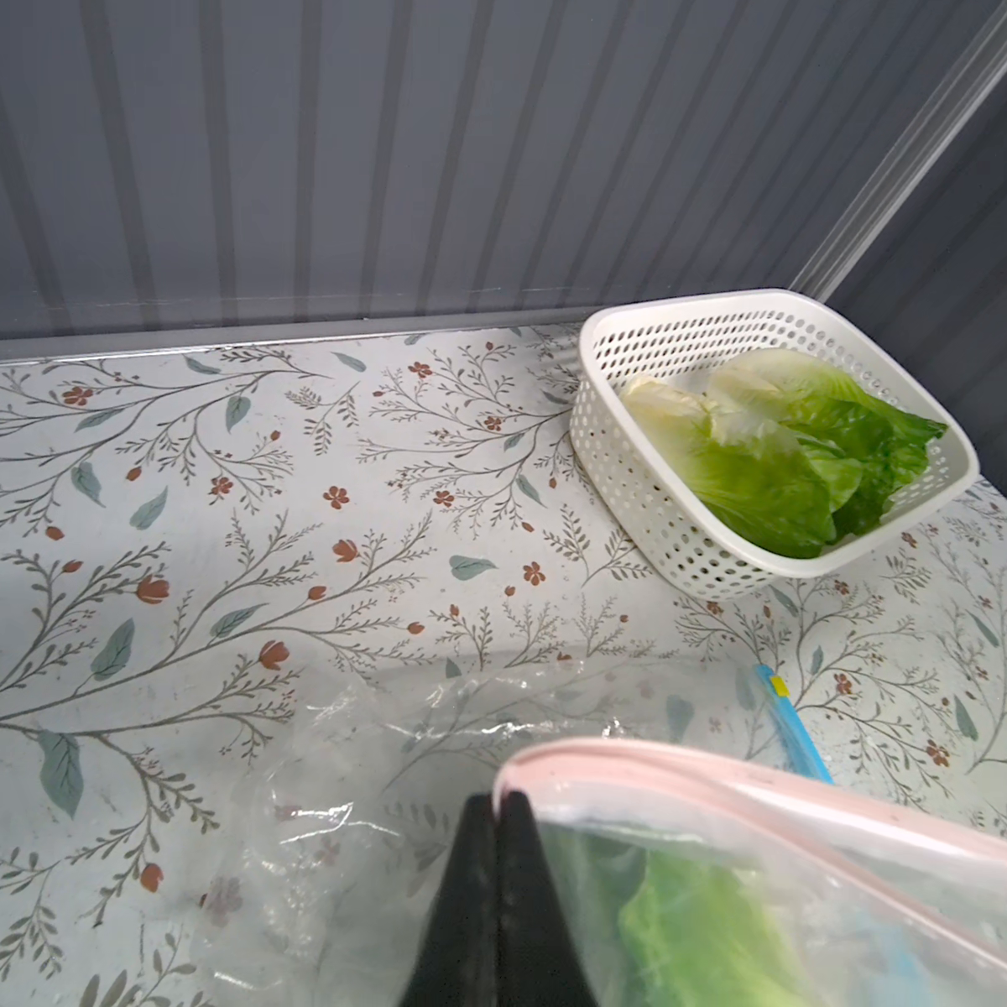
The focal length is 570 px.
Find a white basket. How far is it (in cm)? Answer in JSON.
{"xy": [670, 341], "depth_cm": 51.2}
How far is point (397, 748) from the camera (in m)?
0.299
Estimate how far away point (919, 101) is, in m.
0.632
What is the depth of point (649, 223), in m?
0.591
